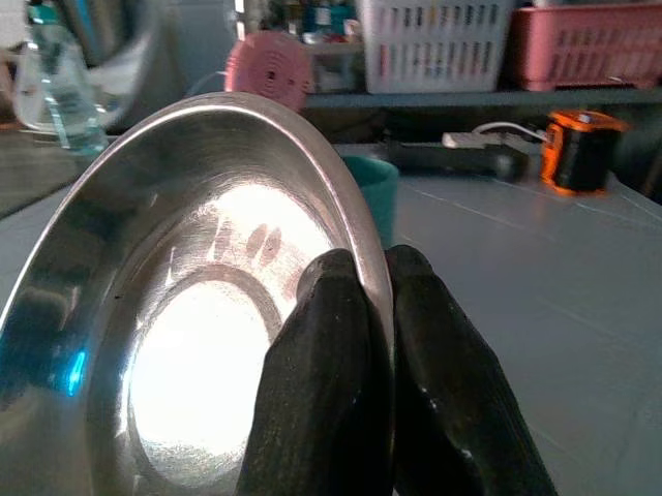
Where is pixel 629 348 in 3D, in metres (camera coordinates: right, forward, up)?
(0.175, 0.243, -0.062)

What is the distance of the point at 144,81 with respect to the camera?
77.8 centimetres

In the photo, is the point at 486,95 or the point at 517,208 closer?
the point at 517,208

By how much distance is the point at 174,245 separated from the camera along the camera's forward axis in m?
0.17

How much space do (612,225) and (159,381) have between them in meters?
0.42

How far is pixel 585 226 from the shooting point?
39.4 centimetres

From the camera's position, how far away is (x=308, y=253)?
12.7 centimetres

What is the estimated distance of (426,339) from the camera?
6.4 cm

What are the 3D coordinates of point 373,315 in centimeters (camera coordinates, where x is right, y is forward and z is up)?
(0.8, 7.3, -1.3)

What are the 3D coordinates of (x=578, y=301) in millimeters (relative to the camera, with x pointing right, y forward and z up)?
(171, 287, -40)

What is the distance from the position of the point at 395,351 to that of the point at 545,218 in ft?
1.31

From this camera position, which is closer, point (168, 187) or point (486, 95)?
point (168, 187)

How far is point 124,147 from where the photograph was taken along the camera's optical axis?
14.6cm

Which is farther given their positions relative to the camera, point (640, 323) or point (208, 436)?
point (640, 323)

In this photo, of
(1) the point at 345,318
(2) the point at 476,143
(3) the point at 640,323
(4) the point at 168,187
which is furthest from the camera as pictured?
(2) the point at 476,143

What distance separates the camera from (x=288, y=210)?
13.4cm

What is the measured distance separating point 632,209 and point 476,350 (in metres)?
0.47

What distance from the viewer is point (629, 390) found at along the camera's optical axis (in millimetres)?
215

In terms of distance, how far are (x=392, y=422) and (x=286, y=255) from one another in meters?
0.08

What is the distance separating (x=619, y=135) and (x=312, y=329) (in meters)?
0.50

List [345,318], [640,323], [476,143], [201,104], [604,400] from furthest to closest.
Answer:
[476,143] → [640,323] → [604,400] → [201,104] → [345,318]

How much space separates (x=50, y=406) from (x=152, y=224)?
0.254 feet

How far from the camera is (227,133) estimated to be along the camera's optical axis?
13.1 cm
